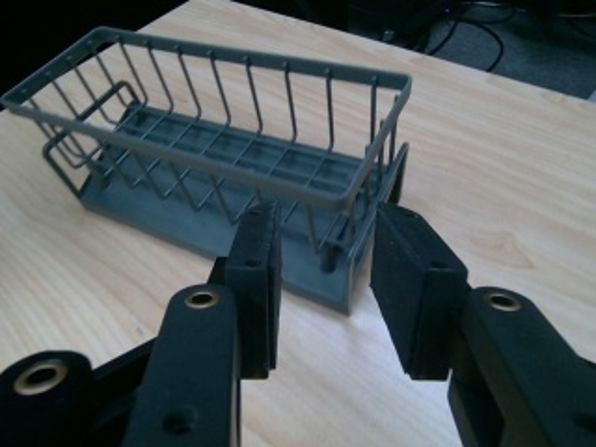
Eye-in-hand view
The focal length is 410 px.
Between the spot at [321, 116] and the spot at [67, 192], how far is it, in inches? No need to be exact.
approximately 9 in
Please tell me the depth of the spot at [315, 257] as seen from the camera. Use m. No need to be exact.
approximately 0.24 m
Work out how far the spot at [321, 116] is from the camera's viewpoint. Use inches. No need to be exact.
approximately 14 in
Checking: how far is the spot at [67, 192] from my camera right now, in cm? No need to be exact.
approximately 34 cm
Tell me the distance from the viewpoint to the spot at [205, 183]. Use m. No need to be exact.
approximately 0.28 m
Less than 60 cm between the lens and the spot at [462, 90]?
yes
